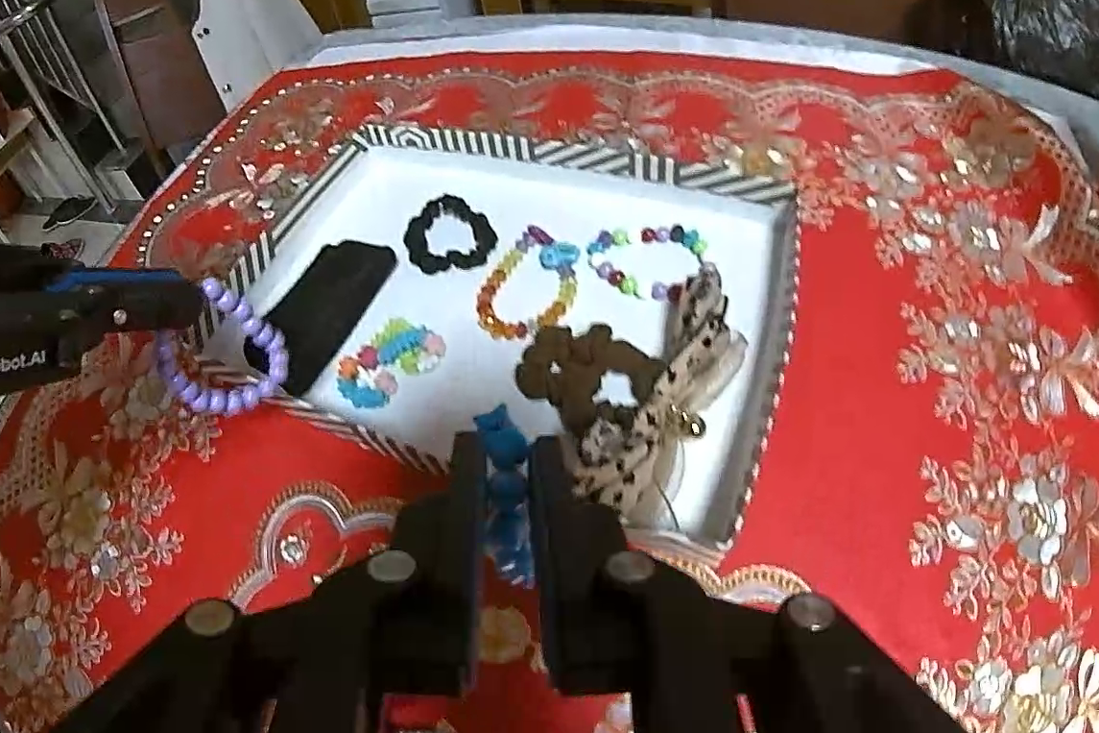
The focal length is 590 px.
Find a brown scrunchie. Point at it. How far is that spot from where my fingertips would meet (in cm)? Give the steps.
Where the fingertips would meet: pixel (502, 462), depth ≈ 12.9 cm
Brown scrunchie: pixel (562, 370), depth ≈ 29.4 cm
Ahead = object depth - fingertip depth = 29.4 - 12.9 = 16.5 cm
Right of the fingertips ≈ 3.2 cm
Down from the fingertips ≈ -0.1 cm
Distance = sqrt(ahead^2 + right^2 + down^2) = sqrt(16.5^2 + 3.2^2 + (-0.1)^2) = 16.8 cm
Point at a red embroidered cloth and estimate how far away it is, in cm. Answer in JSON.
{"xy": [979, 469], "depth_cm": 22.1}
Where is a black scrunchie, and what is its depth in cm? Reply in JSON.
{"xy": [440, 205], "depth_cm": 40.6}
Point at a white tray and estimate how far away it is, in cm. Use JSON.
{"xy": [381, 174], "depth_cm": 46.2}
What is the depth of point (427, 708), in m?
0.210
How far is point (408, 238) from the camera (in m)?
0.393
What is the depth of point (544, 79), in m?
0.524
